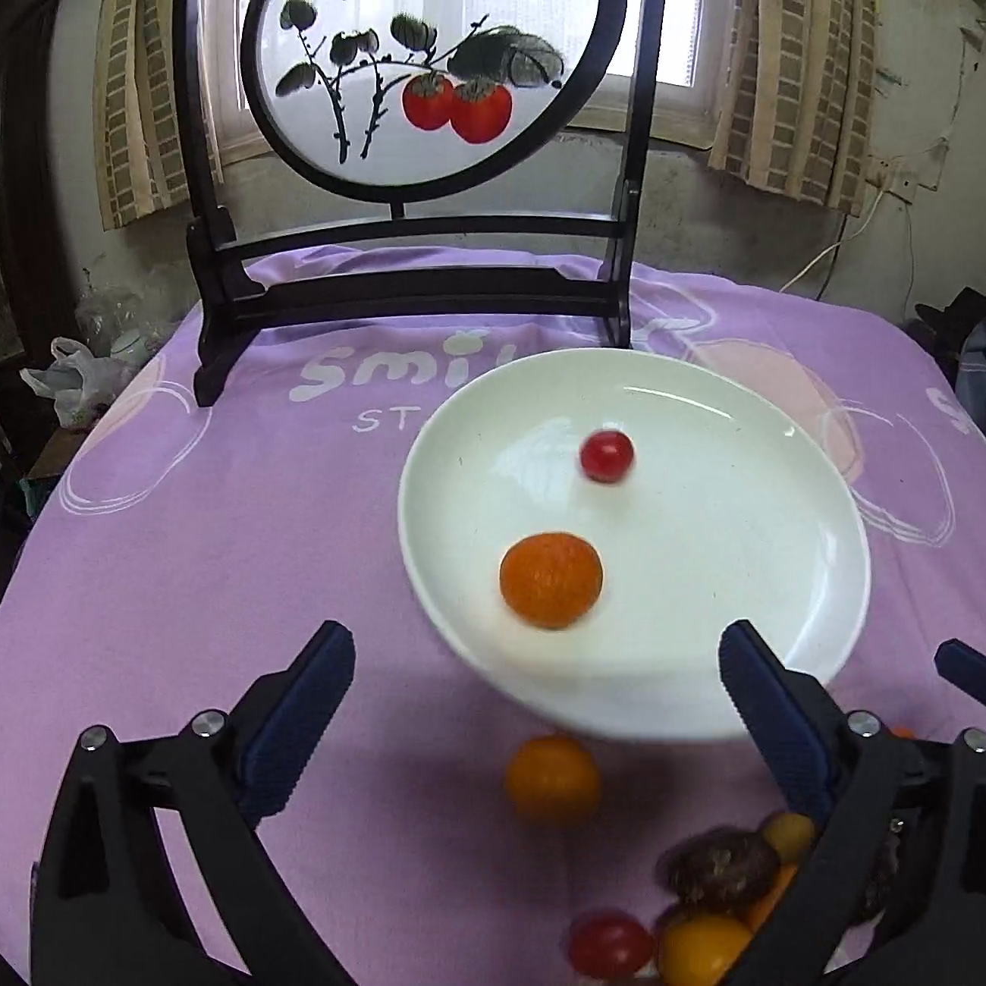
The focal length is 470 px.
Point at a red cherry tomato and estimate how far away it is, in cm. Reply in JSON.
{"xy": [607, 456], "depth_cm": 25.8}
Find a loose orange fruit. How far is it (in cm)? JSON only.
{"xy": [552, 778], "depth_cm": 14.4}
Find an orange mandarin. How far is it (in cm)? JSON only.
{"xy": [551, 579], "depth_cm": 18.5}
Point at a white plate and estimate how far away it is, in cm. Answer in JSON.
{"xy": [786, 547], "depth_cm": 24.1}
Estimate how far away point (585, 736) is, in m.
0.179
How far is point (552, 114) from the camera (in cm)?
20.7
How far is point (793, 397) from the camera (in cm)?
32.6
